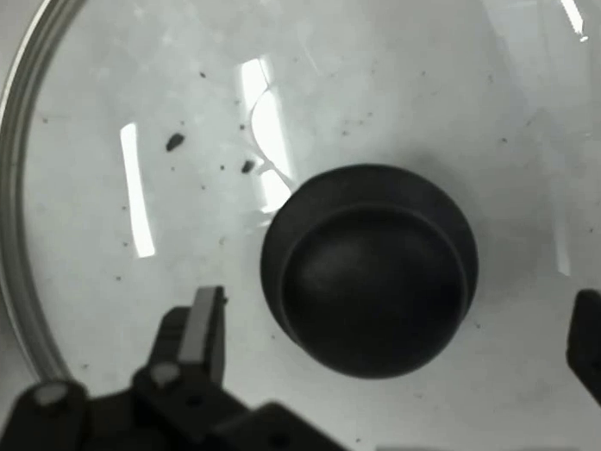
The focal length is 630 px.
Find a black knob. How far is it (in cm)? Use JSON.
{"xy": [368, 257], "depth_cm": 16.7}
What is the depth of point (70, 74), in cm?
21.2
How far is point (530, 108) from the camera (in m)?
0.20
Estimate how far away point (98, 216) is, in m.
0.22
